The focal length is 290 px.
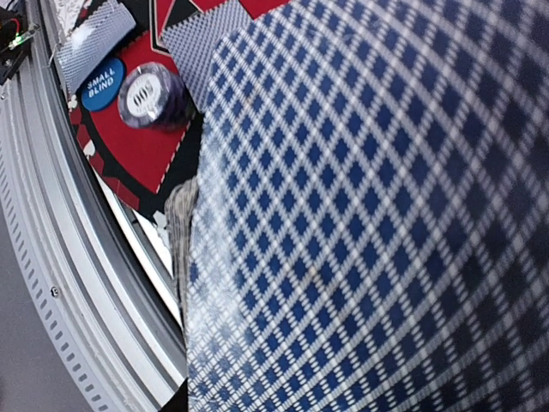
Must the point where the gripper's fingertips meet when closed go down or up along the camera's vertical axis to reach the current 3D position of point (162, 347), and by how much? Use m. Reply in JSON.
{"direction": "down", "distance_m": 0.046}

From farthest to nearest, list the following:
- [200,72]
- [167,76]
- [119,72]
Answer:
[119,72] → [200,72] → [167,76]

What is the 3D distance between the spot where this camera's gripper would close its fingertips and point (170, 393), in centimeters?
13.8

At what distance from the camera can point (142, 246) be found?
20.4 cm

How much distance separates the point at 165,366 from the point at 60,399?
171 millimetres

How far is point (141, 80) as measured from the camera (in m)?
0.151

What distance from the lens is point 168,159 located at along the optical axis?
0.179m

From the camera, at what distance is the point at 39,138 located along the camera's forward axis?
0.721 feet

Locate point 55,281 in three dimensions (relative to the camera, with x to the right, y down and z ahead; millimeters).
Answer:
(-192, 67, 199)

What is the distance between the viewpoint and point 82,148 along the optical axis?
0.200 metres

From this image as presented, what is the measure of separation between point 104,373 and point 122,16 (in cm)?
30.1

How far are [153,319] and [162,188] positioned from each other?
3.67 inches

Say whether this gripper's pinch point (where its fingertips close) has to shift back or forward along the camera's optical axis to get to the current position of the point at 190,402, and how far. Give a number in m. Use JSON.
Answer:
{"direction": "back", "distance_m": 0.036}

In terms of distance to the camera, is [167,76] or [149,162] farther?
[149,162]

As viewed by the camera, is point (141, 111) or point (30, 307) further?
point (30, 307)

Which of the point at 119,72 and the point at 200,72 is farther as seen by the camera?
the point at 119,72

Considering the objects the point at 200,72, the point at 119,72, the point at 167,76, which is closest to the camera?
the point at 167,76

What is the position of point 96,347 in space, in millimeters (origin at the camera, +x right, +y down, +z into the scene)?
(-145, 115, 186)

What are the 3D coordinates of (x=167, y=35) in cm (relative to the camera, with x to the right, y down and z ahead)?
(-7.7, -12.0, 17.5)

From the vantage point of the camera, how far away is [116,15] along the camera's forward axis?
7.60 inches

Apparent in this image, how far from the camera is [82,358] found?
18.9cm

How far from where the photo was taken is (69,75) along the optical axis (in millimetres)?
199

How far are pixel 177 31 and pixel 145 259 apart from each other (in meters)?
0.168

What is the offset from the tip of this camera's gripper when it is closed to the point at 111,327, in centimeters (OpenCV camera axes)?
(-12.7, 4.1, 9.1)

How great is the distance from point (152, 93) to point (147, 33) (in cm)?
9.4

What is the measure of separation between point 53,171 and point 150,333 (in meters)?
0.168

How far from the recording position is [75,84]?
0.195 m
